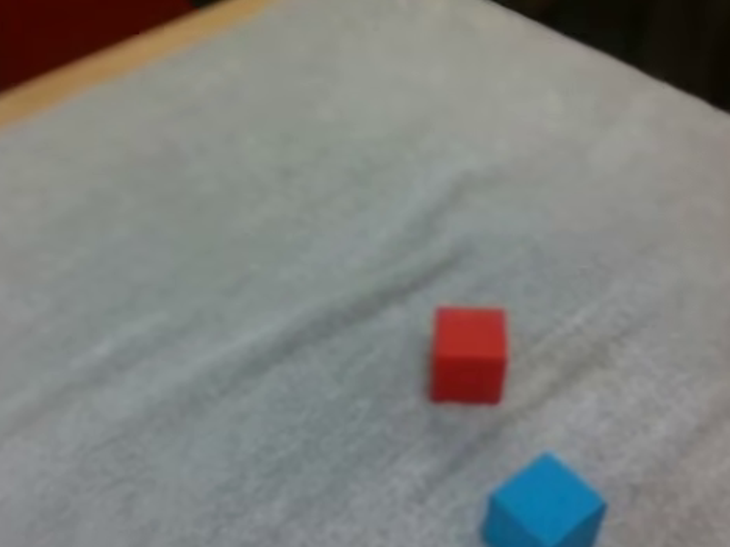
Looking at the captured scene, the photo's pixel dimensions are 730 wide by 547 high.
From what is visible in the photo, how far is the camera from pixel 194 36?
925 millimetres

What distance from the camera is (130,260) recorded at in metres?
0.67

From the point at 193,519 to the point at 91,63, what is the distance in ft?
1.68

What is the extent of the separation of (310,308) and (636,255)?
23.6cm

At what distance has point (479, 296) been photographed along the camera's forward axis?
0.64m

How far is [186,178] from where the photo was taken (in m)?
0.75

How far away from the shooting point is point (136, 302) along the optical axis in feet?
2.09

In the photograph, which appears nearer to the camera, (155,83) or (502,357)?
(502,357)

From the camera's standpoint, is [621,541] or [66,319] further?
[66,319]

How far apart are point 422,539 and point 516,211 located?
11.85 inches

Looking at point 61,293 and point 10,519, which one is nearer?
point 10,519

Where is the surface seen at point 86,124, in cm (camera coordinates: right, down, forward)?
(-23.0, -12.3, 80.7)

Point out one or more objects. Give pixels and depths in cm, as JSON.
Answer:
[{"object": "blue cube", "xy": [543, 519], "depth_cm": 45.0}, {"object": "red cube", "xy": [469, 352], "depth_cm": 53.4}]

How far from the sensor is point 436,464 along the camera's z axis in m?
0.53

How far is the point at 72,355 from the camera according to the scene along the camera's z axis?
601 millimetres

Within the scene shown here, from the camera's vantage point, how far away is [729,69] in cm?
194.6

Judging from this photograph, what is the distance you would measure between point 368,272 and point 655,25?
1.56m

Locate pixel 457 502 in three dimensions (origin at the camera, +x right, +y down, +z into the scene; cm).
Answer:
(5.0, 12.5, 51.3)
